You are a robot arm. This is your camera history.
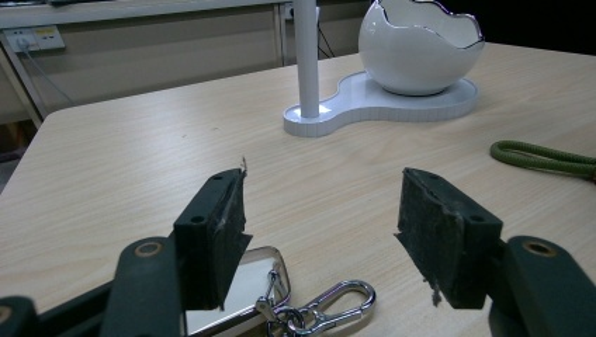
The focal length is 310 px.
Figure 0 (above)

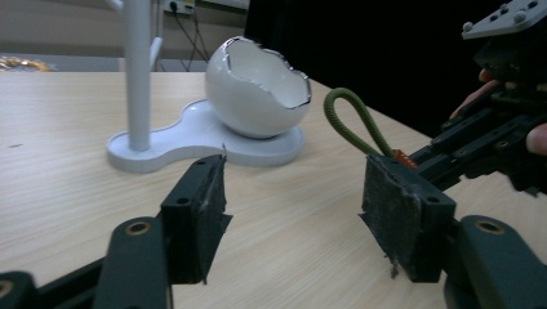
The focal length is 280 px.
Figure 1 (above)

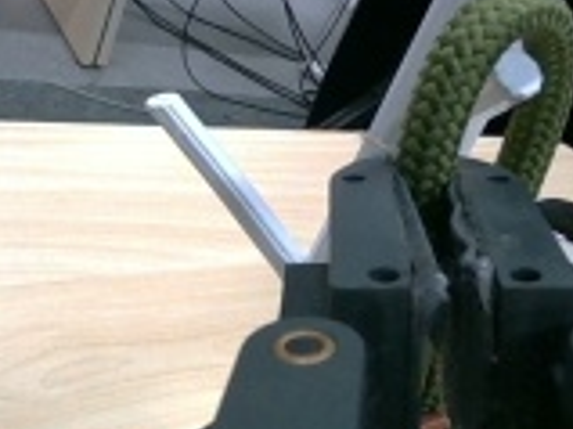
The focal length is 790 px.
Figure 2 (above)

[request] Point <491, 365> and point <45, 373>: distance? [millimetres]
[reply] 257
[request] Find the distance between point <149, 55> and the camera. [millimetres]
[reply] 1878
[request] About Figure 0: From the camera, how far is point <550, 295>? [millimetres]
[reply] 52
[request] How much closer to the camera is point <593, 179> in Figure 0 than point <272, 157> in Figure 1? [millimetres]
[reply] 102
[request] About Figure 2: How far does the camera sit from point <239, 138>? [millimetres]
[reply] 492
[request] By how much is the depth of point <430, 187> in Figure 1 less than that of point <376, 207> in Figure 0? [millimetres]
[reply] 134
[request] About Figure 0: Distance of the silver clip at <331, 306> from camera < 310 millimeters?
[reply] Yes.
